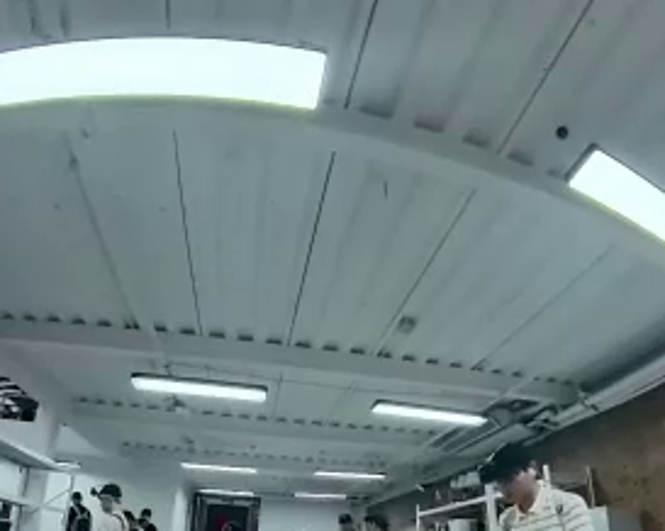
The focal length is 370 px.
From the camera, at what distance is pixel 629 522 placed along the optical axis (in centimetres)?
209.9

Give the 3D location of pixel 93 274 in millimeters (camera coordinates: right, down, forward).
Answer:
(-1647, -37, 2362)

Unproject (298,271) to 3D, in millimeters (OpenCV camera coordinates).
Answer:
(-219, 35, 2433)

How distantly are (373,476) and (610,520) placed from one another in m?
2.854

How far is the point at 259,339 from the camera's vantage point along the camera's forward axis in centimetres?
300.1

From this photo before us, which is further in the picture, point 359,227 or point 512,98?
point 359,227

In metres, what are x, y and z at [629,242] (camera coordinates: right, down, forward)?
(1.587, -0.240, 1.790)

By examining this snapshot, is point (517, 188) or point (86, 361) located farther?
point (86, 361)

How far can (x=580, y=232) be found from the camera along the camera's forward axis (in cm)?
208.2

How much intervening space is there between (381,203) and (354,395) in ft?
7.696

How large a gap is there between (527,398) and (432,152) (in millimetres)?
2809

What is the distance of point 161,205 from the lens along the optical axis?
2017 millimetres

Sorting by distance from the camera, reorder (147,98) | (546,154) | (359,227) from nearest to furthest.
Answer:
(147,98) < (546,154) < (359,227)

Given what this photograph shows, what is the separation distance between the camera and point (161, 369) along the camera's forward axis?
331.7cm

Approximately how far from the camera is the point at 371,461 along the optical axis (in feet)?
14.224

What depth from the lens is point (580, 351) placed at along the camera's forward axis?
2.998 metres

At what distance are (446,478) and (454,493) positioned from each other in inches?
8.67

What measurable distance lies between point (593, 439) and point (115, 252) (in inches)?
179.43

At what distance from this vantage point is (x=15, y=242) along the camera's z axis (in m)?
2.080

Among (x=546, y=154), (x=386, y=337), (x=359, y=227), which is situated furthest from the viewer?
(x=386, y=337)

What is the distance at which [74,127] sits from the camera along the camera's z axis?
1434 millimetres

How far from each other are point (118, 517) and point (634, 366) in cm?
481.8

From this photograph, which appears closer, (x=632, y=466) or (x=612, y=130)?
(x=612, y=130)
